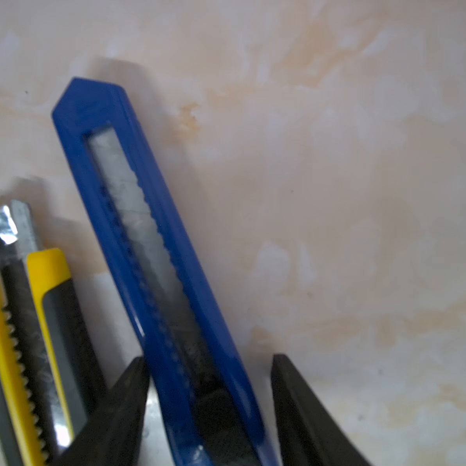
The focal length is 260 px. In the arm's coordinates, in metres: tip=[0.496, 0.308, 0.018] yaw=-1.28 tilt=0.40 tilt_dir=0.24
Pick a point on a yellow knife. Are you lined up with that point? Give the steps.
Yellow knife: pixel (22, 326)
Spot straight below the gripper: (211, 375)
Gap right in the image ≈ -0.059 m
Gap up in the image ≈ 0.022 m
Image right, in the arm's axes = (cos(yaw), sin(yaw)) = (cos(-1.28), sin(-1.28)) = (0.287, -0.958)
Image up, in the arm's axes = (-sin(yaw), cos(yaw)) = (0.958, 0.287)
Move = gap right × image right + gap up × image up = -0.059 × (0.287, -0.958) + 0.022 × (0.958, 0.287) = (0.004, 0.063) m
Goal = tip + move = (0.496, 0.308) + (0.004, 0.063) = (0.500, 0.371) m
Length of the move = √(0.004² + 0.063²) = 0.063 m
Lined up (within 0.02 m)? 0.063 ≥ 0.02, so no
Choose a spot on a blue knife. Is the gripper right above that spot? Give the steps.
Blue knife: pixel (143, 228)
Spot straight below the gripper: (211, 375)
Gap right in the image ≈ -0.024 m
Gap up in the image ≈ 0.050 m
Image right, in the arm's axes = (cos(yaw), sin(yaw)) = (cos(-1.28), sin(-1.28)) = (0.287, -0.958)
Image up, in the arm's axes = (-sin(yaw), cos(yaw)) = (0.958, 0.287)
Move = gap right × image right + gap up × image up = -0.024 × (0.287, -0.958) + 0.050 × (0.958, 0.287) = (0.041, 0.037) m
Goal = tip + move = (0.496, 0.308) + (0.041, 0.037) = (0.537, 0.345) m
Length of the move = √(0.041² + 0.037²) = 0.055 m
Lined up (within 0.02 m)? 0.055 ≥ 0.02, so no
